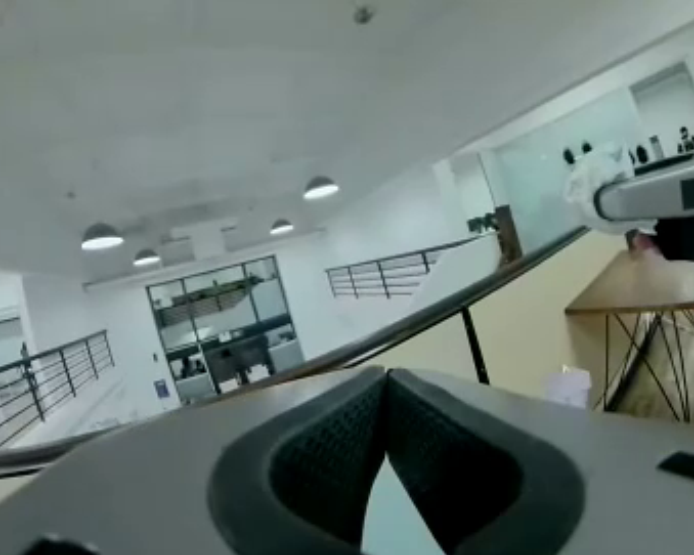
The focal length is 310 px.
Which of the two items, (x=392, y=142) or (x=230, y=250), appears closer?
(x=392, y=142)

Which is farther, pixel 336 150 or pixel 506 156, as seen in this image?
pixel 336 150

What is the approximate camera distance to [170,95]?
9.386 ft

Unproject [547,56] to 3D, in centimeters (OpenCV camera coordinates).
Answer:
(185.4, -199.7, 202.5)

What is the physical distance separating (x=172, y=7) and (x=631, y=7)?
3.788 metres

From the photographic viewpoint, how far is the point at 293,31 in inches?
97.67

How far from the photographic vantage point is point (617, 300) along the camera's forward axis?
3.564 ft

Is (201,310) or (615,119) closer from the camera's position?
(615,119)

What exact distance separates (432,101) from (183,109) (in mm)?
3133

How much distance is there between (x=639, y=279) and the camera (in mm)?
1146

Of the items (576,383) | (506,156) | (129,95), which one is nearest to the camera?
(576,383)

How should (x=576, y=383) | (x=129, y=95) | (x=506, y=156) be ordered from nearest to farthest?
(x=576, y=383) < (x=129, y=95) < (x=506, y=156)

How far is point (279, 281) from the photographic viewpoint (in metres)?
7.449

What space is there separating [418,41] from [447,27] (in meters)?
0.413

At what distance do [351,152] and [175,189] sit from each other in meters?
3.310

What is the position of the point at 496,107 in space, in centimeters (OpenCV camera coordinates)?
(159.1, -178.1, 271.8)

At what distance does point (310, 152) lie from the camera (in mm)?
5325

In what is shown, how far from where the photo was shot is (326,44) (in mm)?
2773

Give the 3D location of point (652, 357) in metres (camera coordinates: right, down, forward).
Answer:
(2.030, 0.657, 1.549)

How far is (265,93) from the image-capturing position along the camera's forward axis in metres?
3.368

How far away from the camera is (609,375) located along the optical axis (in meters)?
1.337

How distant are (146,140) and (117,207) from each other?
2241mm

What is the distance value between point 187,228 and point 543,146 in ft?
21.985
